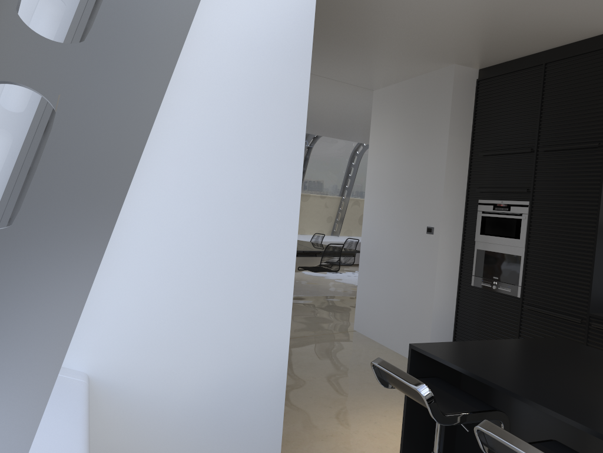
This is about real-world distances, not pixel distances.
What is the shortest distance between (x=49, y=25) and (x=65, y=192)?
0.97m

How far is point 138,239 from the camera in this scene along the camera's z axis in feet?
8.02

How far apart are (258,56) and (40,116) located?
41.4 inches

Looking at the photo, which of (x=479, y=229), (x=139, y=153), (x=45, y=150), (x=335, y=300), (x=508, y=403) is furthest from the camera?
(x=335, y=300)

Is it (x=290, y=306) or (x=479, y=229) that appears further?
(x=479, y=229)

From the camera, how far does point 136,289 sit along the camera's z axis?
245 cm

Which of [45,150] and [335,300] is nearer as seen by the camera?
[45,150]

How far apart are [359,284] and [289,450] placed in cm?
335

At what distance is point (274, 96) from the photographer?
2645 millimetres

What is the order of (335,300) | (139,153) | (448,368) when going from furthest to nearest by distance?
(335,300)
(448,368)
(139,153)

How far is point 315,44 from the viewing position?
464cm

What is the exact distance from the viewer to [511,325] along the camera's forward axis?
14.7 feet

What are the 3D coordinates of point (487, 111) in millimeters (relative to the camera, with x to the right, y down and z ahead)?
(1737, -1073, 4866)

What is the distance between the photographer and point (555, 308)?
408cm

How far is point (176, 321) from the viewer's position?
254cm

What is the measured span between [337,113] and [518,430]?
629cm

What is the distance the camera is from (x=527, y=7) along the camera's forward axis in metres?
3.47

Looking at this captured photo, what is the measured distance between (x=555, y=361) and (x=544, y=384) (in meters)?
0.41

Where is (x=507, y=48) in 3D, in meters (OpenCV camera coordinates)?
(1.71, -1.48, 4.34)

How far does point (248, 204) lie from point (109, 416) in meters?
1.20

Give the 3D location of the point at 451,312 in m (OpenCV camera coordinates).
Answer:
(1.47, 0.84, 5.10)

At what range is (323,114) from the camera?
820cm

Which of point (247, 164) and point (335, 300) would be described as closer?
point (247, 164)
